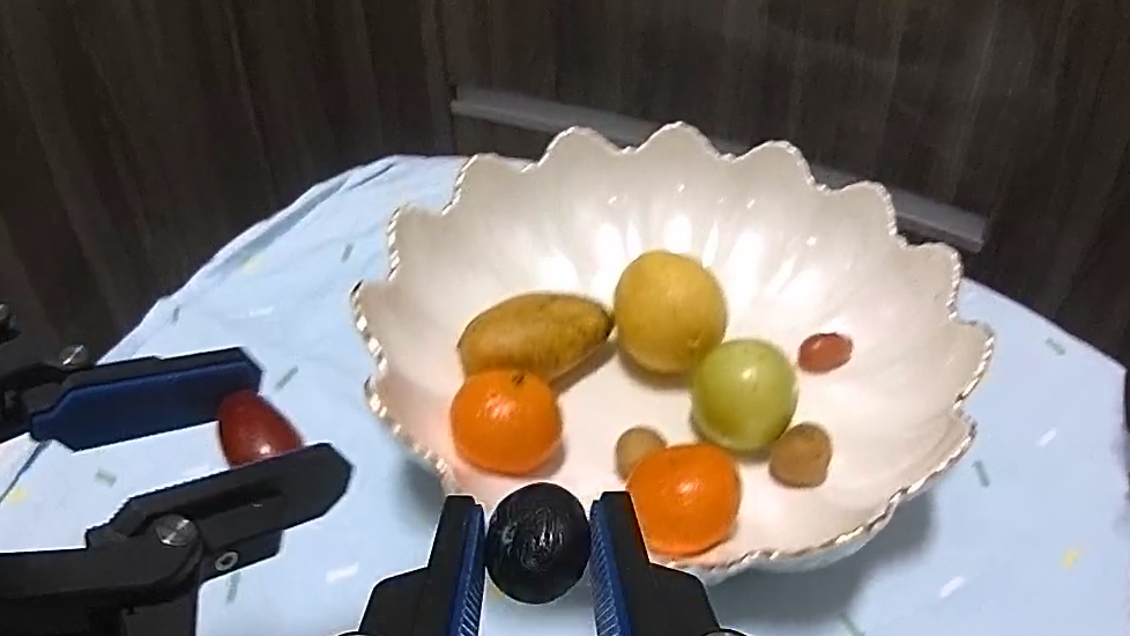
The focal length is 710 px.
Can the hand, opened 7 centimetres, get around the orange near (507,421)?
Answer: Yep
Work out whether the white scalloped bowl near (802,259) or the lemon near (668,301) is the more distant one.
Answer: the white scalloped bowl
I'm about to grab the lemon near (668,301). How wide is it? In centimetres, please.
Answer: 5.2 centimetres or so.
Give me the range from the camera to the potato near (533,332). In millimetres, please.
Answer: The potato near (533,332) sits about 323 millimetres away.
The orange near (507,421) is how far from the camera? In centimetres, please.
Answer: That's 28.7 centimetres.
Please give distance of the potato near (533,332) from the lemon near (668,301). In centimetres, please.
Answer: roughly 6.3 centimetres
